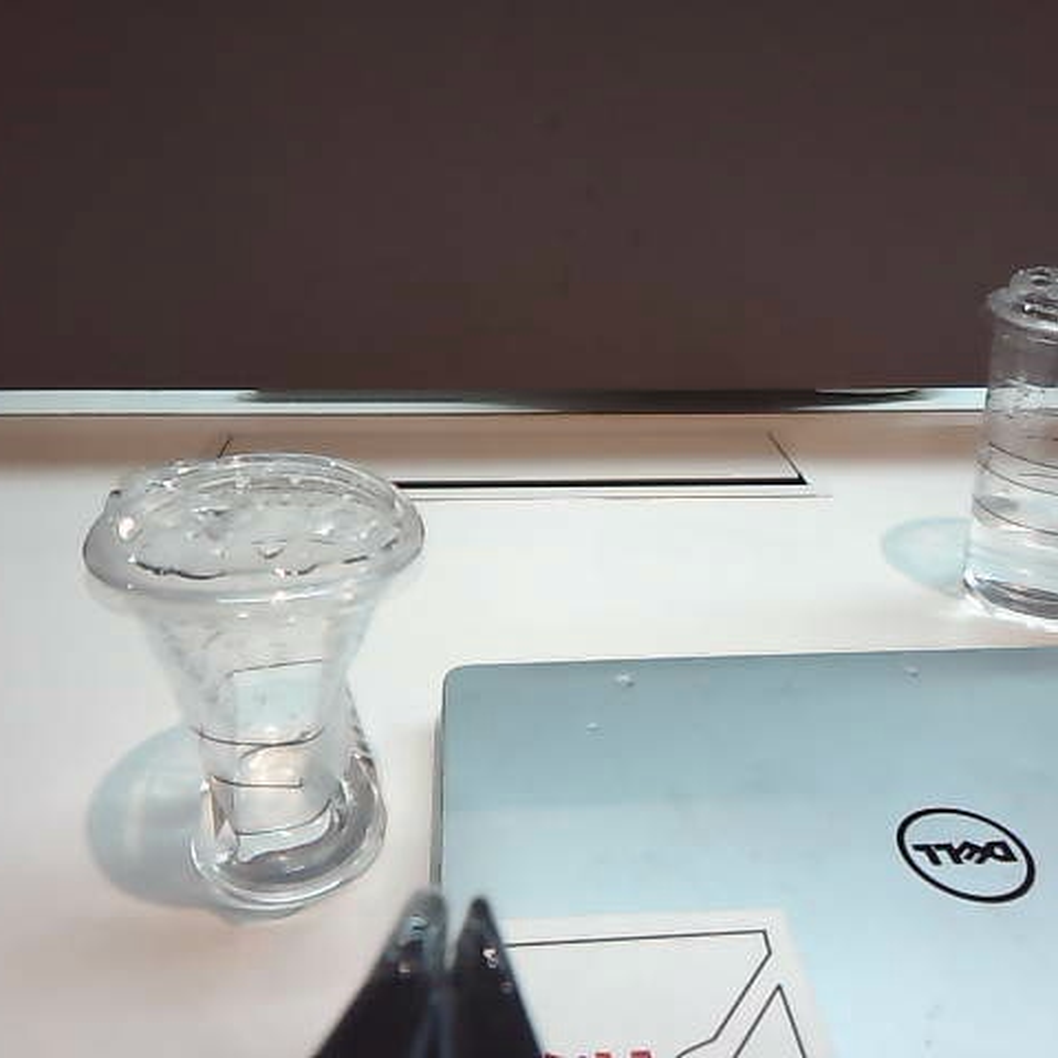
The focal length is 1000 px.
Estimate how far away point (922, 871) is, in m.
0.317
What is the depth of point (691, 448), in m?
0.702
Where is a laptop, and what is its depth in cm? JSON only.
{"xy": [990, 836], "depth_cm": 33.2}
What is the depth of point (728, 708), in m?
0.393
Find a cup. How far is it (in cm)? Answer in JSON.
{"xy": [252, 563], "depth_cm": 26.6}
